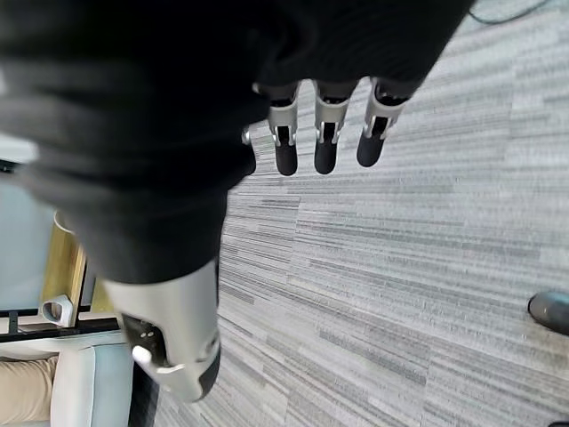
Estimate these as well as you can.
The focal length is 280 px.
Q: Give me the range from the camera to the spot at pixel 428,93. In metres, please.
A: 0.659 metres.
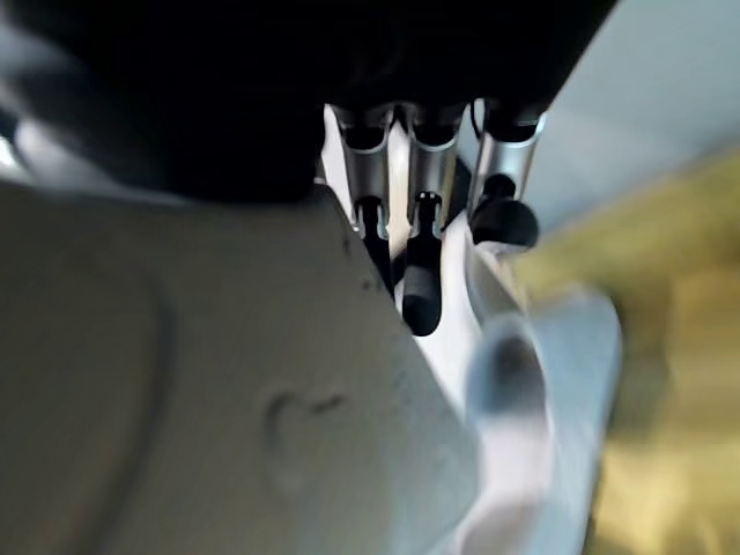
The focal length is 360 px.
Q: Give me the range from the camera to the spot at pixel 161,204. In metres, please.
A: 0.060 metres.
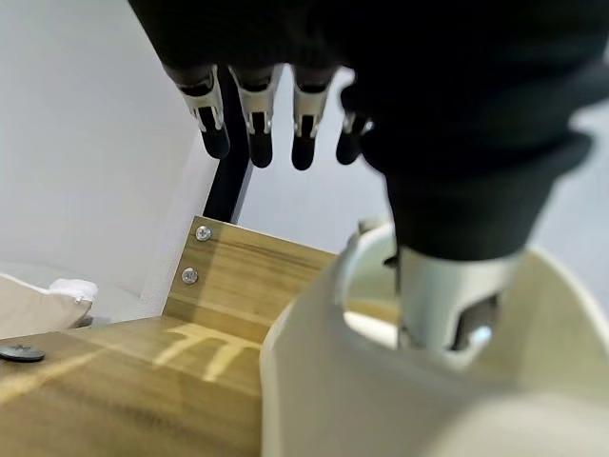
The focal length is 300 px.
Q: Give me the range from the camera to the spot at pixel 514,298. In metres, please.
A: 0.131 metres.
